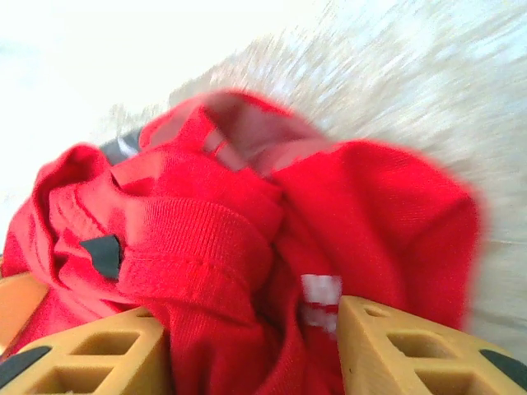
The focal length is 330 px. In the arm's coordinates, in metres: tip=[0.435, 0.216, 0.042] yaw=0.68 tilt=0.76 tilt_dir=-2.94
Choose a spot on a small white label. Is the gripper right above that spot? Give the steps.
Small white label: at (319, 300)
Spot straight below the gripper: (263, 312)
Gap right in the picture ~ 0.014 m
Gap up in the picture ~ 0.006 m
Picture right, in the arm's axes = (cos(yaw), sin(yaw)) = (cos(0.68), sin(0.68)) = (0.778, 0.629)
Picture up, in the arm's axes = (-sin(yaw), cos(yaw)) = (-0.629, 0.778)
Move = gap right * picture right + gap up * picture up = 0.014 * (0.778, 0.629) + 0.006 * (-0.629, 0.778) = (0.007, 0.013) m
Goal = tip + move = (0.435, 0.216) + (0.007, 0.013) = (0.442, 0.229) m
Distance to move = sqrt(0.007**2 + 0.013**2) = 0.015 m
Lined up (within 0.02 m)? 0.015 < 0.02, so yes
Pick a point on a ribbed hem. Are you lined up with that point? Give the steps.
Ribbed hem: at (198, 239)
Spot straight below the gripper: (263, 312)
Gap right in the picture ~ -0.001 m
Gap up in the picture ~ 0.027 m
Picture right, in the arm's axes = (cos(yaw), sin(yaw)) = (cos(0.68), sin(0.68)) = (0.778, 0.629)
Picture up, in the arm's axes = (-sin(yaw), cos(yaw)) = (-0.629, 0.778)
Move = gap right * picture right + gap up * picture up = -0.001 * (0.778, 0.629) + 0.027 * (-0.629, 0.778) = (-0.018, 0.020) m
Goal = tip + move = (0.435, 0.216) + (-0.018, 0.020) = (0.417, 0.236) m
Distance to move = sqrt((-0.018)**2 + 0.020**2) = 0.027 m
Lined up (within 0.02 m)? 0.027 >= 0.02, so no
